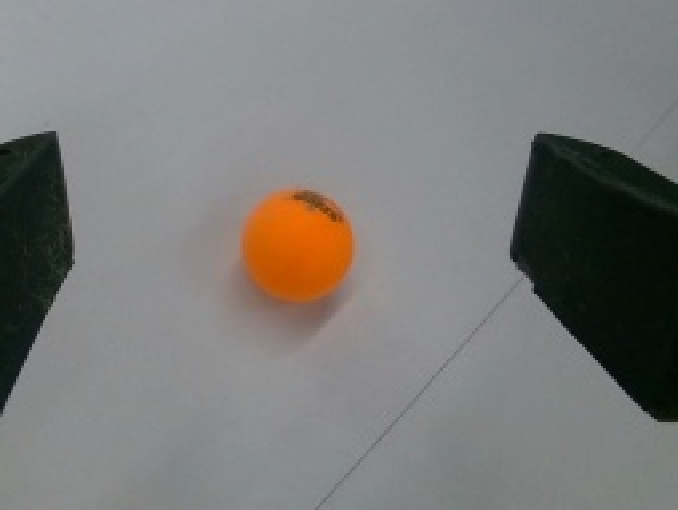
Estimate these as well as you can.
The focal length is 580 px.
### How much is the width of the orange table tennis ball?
0.037 meters

